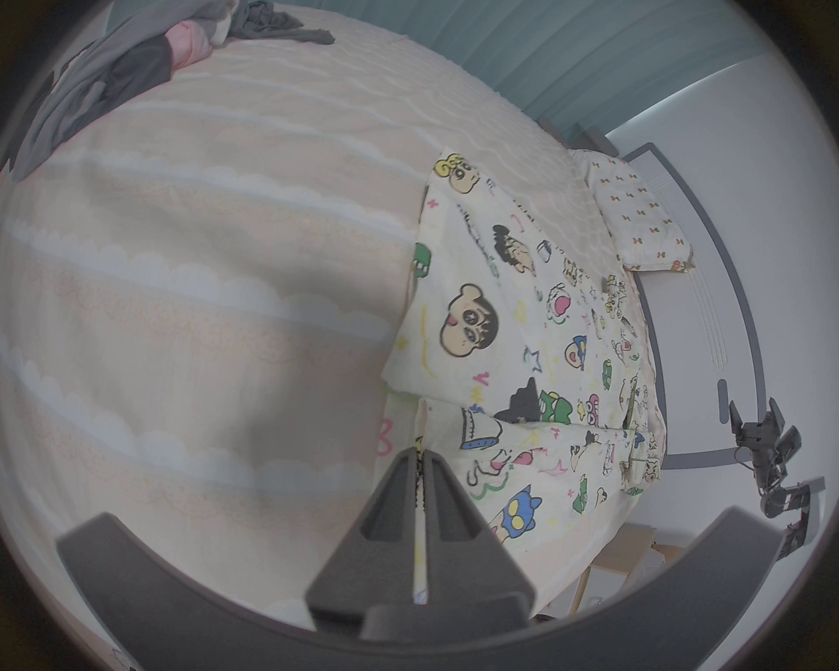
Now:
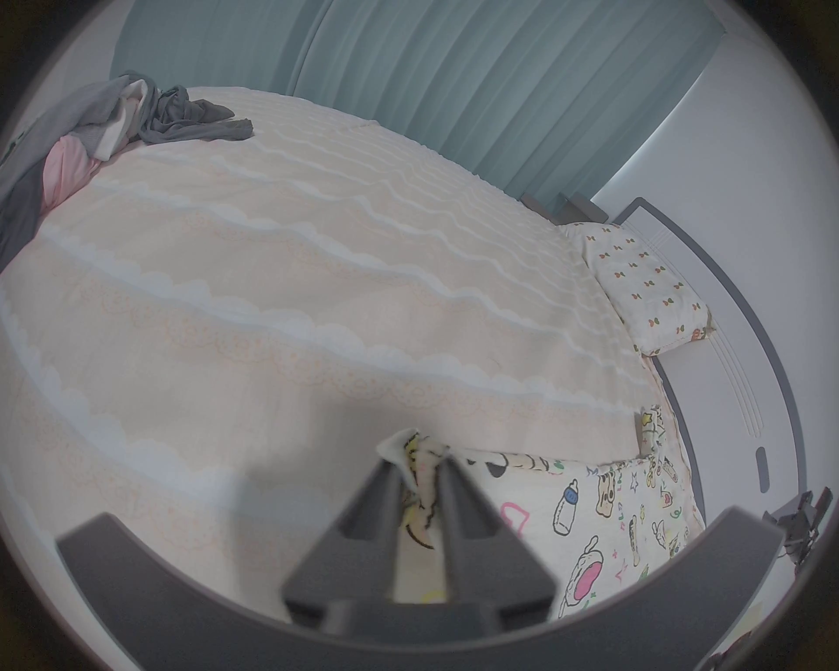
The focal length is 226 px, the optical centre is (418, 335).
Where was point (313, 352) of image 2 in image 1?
[426, 142]
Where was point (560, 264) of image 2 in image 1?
[559, 172]
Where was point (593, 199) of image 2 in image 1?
[607, 135]
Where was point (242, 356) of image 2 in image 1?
[398, 133]
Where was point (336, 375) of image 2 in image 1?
[436, 151]
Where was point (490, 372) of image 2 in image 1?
[500, 181]
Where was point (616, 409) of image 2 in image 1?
[585, 257]
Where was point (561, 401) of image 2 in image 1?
[541, 217]
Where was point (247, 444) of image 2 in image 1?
[409, 156]
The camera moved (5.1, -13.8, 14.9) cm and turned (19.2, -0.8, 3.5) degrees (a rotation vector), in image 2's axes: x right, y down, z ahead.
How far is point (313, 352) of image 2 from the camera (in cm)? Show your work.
In image 1: (426, 142)
Lens distortion: too large to triangulate
Estimated depth ~ 10.2 cm
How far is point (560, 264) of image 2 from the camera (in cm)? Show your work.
In image 1: (559, 172)
Lens distortion: too large to triangulate
Estimated depth ~ 47.9 cm
